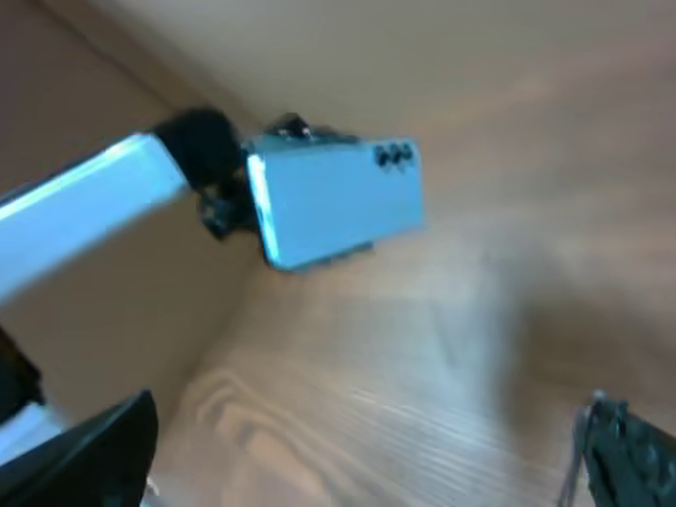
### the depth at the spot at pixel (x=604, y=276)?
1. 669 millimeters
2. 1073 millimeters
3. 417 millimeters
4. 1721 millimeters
3

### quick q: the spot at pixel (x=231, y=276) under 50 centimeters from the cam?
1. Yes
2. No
2

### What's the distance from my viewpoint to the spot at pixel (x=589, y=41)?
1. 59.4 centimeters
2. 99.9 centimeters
1

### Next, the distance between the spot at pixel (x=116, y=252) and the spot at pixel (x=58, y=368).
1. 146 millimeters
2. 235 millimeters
2

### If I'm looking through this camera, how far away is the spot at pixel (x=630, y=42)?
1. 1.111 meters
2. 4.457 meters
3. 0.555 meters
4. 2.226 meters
3

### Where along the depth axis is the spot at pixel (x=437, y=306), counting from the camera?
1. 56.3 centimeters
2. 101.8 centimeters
1

